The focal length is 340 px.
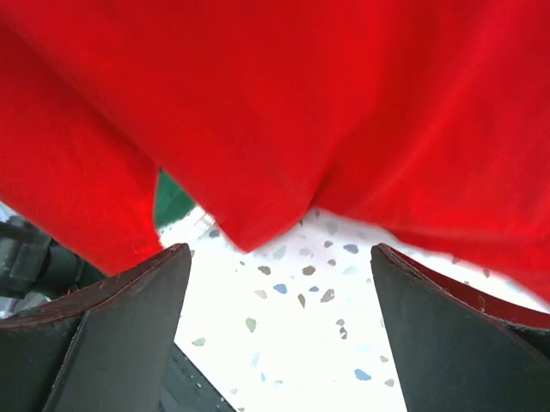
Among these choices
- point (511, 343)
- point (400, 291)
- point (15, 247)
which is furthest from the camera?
point (15, 247)

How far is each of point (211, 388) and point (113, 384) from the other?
0.36 meters

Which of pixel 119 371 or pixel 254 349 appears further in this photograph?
pixel 254 349

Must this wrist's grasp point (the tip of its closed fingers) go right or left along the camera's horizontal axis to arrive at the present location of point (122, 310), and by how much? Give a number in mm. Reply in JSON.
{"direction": "left", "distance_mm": 40}

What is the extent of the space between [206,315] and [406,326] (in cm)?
36.2

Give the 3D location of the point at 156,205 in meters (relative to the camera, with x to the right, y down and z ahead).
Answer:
(-0.173, -0.008, 0.467)

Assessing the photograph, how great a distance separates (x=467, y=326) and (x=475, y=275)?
1.218 ft

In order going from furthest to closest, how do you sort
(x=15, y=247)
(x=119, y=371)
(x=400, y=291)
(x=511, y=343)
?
1. (x=15, y=247)
2. (x=400, y=291)
3. (x=119, y=371)
4. (x=511, y=343)

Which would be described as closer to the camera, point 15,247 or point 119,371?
point 119,371

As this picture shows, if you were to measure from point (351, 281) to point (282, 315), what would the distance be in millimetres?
94

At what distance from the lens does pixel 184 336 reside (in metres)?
0.42

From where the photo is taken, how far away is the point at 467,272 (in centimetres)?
39.3

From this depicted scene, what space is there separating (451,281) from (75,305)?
0.10m

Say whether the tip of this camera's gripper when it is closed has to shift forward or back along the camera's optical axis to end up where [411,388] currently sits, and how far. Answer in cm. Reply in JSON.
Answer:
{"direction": "back", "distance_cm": 4.5}

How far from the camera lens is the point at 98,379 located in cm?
7.6

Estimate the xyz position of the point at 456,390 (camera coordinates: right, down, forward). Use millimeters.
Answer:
(41, 42, 78)

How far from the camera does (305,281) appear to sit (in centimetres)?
42.4

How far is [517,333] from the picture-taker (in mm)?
57

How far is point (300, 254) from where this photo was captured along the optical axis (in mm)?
437

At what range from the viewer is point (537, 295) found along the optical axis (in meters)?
0.37

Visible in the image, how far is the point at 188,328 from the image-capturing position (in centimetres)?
42.8

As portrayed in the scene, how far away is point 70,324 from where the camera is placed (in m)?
0.07

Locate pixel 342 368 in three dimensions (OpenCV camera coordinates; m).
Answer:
(0.069, 0.178, 0.380)

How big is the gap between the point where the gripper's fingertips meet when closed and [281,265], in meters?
0.29

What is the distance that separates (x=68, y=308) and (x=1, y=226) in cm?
37.6

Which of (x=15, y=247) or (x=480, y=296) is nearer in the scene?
(x=480, y=296)

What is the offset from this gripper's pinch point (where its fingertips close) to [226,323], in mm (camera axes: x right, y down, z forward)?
(-68, 122, 273)
